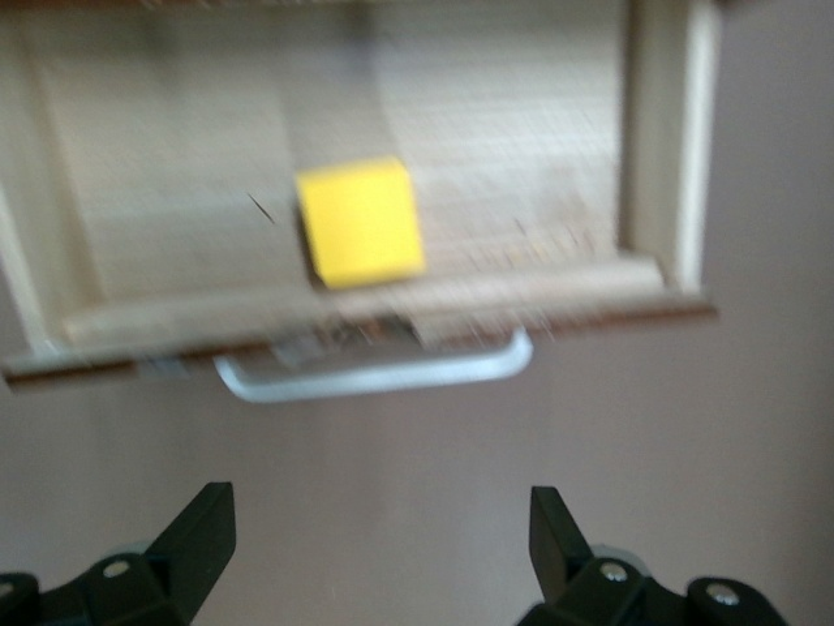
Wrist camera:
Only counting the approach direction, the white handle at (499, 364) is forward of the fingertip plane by 116 mm.
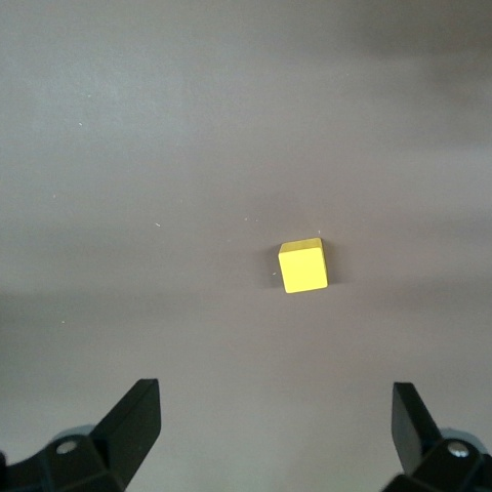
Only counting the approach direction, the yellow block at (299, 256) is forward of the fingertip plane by 287 mm.
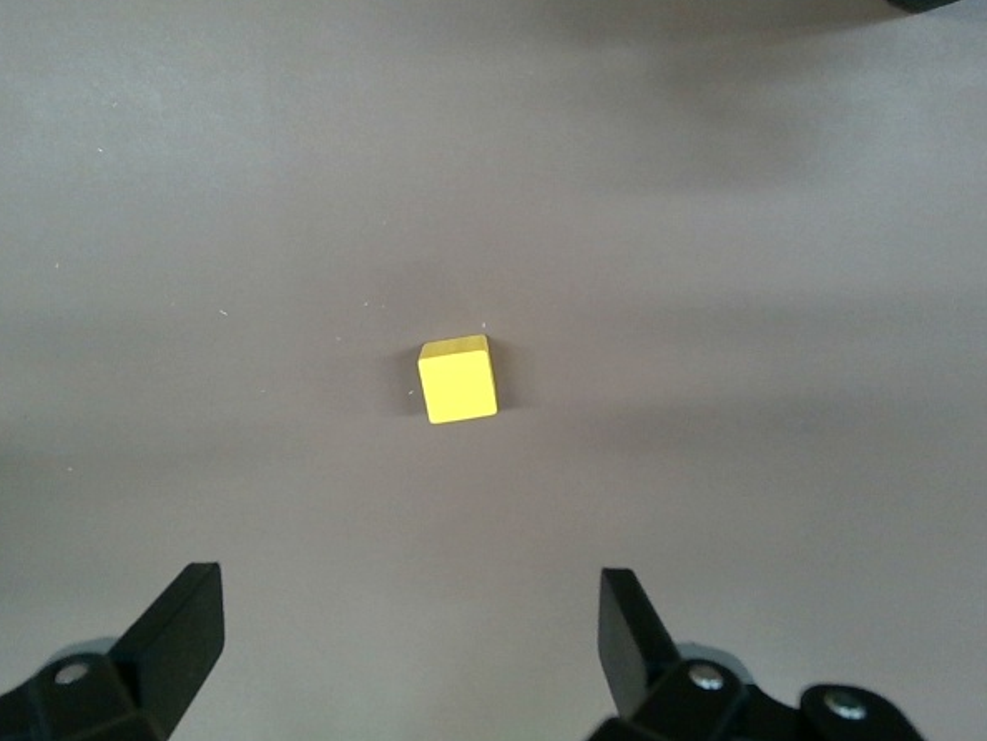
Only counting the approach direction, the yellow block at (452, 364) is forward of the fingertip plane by 289 mm.
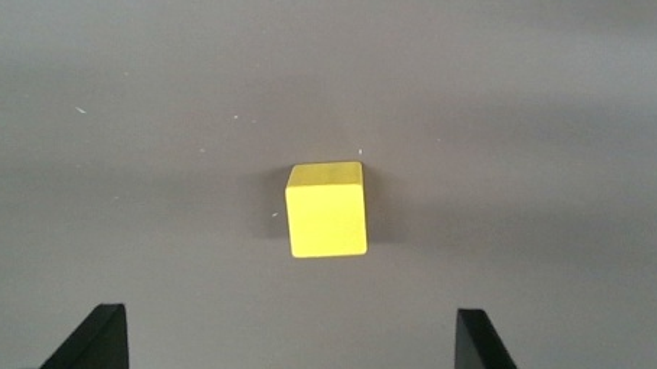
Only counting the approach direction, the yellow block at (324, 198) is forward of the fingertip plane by 189 mm.
